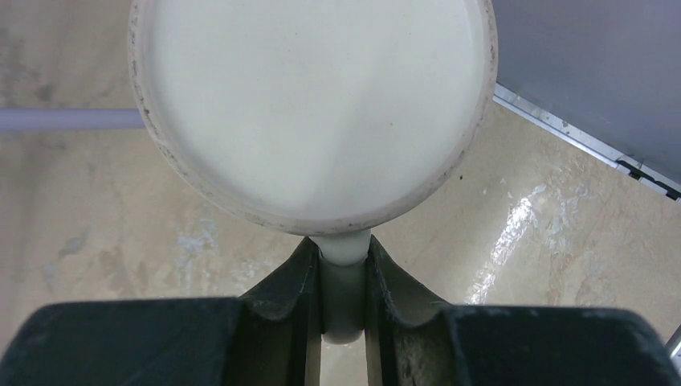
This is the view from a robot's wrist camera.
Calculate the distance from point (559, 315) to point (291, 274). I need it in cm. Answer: About 7.2 cm.
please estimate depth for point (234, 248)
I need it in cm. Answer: About 29.0 cm.
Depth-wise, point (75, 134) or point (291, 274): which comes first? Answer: Point (291, 274).
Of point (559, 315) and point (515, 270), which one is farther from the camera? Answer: Point (515, 270).
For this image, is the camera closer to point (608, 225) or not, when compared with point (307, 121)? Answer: No.
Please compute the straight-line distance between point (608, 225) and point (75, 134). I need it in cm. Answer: About 44.2 cm.
